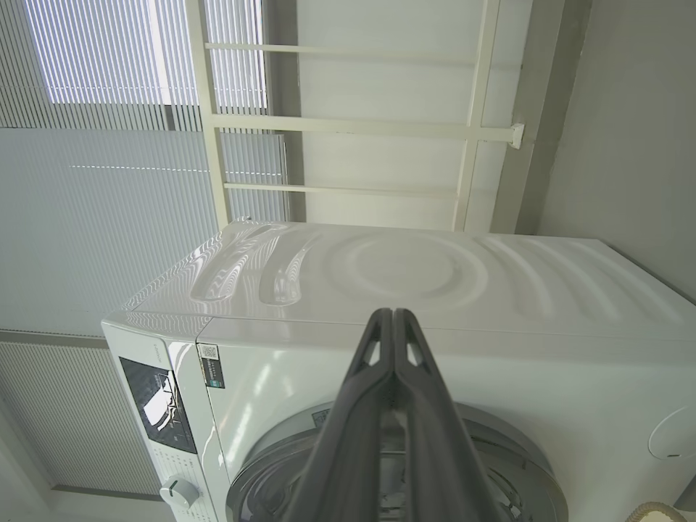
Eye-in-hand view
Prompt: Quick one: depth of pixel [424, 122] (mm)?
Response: 1040 millimeters.

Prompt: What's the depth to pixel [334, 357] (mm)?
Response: 389 millimeters.

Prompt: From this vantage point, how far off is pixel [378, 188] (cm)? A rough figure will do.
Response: 111 centimeters.

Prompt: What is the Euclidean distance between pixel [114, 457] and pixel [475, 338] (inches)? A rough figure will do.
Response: 81 inches.

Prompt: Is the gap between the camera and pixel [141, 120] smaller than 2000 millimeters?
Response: Yep.

